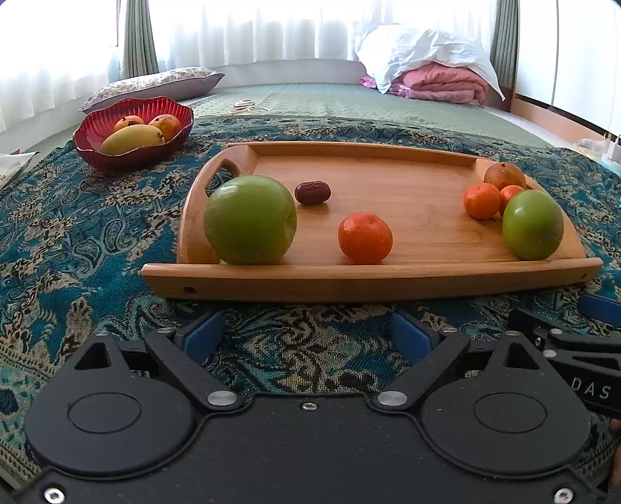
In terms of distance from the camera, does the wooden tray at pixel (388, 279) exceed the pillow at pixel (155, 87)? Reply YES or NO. NO
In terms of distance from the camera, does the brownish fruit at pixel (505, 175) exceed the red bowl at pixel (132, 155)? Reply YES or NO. NO
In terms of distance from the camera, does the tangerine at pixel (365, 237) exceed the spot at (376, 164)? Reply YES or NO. NO
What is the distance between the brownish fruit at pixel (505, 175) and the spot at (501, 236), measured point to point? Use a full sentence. The distance of the brownish fruit at pixel (505, 175) from the spot at (501, 236) is about 0.08 meters.
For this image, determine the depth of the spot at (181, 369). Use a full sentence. Measured from the camera, the spot at (181, 369) is 0.07 meters away.
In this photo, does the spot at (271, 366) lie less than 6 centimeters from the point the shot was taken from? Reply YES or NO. NO
